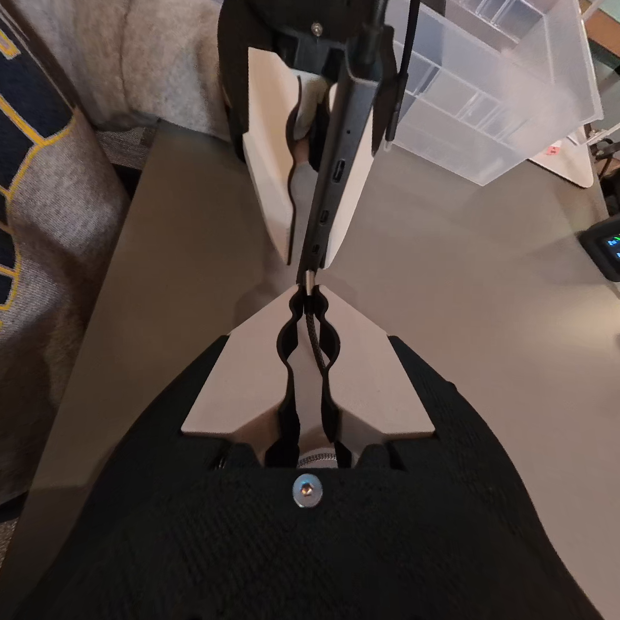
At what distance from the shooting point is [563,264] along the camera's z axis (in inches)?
12.59

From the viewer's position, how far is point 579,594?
42 millimetres

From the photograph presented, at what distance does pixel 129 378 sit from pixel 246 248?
118 mm

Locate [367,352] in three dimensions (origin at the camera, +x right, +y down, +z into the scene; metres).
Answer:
(0.020, 0.014, 0.089)

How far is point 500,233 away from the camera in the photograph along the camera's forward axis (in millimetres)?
301

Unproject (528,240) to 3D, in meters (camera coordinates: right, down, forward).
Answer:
(0.262, -0.083, 0.312)

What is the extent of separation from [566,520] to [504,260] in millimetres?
246

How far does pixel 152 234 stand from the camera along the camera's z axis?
0.187 metres

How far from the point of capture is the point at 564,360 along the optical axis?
0.276 m

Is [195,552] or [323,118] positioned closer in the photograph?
[195,552]

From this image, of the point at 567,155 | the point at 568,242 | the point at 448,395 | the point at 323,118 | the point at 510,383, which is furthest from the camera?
the point at 567,155

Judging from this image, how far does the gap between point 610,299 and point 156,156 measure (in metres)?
0.526

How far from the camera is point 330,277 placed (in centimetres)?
22.1

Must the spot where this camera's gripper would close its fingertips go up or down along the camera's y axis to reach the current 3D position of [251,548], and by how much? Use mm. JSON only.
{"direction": "down", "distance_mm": 53}

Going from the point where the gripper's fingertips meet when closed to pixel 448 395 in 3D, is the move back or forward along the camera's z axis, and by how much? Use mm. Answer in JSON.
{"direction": "back", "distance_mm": 79}

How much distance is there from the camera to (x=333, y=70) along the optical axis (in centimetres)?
14.1

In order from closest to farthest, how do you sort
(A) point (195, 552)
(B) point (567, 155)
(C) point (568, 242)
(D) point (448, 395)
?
(A) point (195, 552) → (D) point (448, 395) → (C) point (568, 242) → (B) point (567, 155)

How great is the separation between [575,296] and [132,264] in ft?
1.499

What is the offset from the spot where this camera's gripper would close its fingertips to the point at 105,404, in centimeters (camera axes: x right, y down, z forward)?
(-12.1, 6.9, 0.0)

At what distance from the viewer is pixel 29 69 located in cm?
14.0

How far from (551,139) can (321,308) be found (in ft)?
0.972

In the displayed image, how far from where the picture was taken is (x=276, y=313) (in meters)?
0.109

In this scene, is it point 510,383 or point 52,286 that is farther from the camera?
point 510,383

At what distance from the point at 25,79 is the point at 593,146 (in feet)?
2.295

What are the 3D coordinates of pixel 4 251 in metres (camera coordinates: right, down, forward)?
(-0.145, -0.028, 0.124)

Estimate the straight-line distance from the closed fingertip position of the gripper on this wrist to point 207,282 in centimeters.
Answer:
8.3

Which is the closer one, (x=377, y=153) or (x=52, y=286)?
(x=52, y=286)
